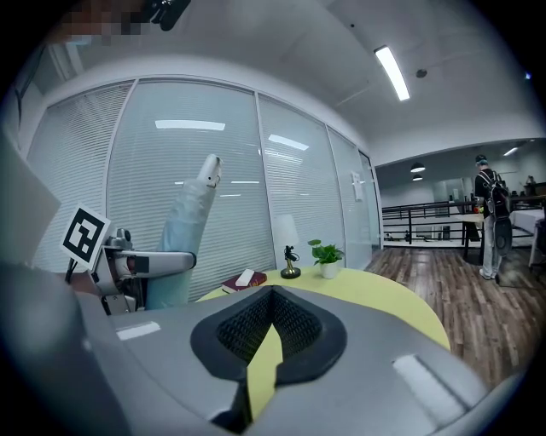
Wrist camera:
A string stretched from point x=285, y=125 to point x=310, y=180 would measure 0.650 m.
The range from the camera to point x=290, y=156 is 1.169 m.
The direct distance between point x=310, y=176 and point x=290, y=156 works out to 0.314 m.
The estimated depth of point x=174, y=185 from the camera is 0.662 m.
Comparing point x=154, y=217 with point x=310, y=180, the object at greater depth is point x=310, y=180.
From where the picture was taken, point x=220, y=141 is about 0.822 m away.
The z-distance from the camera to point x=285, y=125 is 1.174 m.
